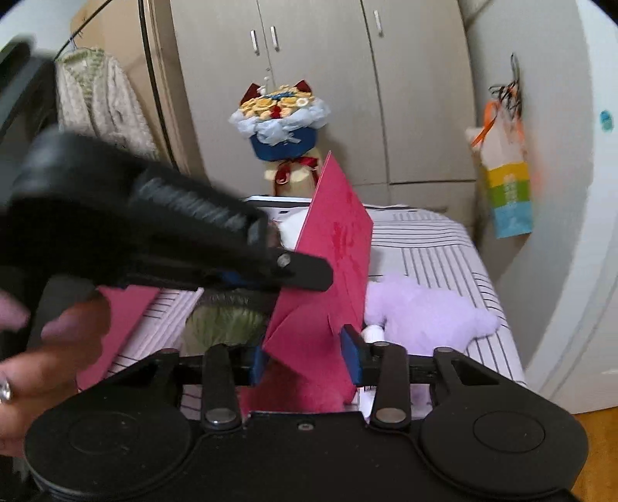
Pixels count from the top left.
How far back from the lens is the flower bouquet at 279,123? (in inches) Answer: It's roughly 26.8 inches from the lens.
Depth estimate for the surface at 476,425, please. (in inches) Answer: Approximately 1.8 inches.
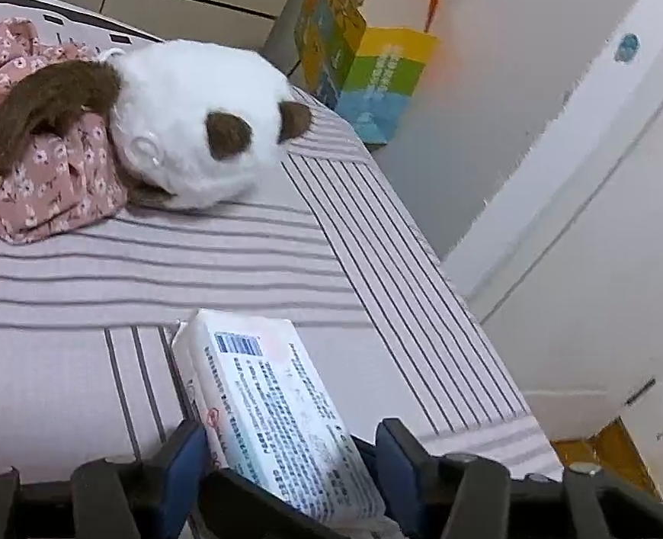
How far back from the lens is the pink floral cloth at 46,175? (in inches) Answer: It's roughly 7.3 inches from the lens.
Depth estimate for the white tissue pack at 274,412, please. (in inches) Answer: Approximately 6.2 inches.
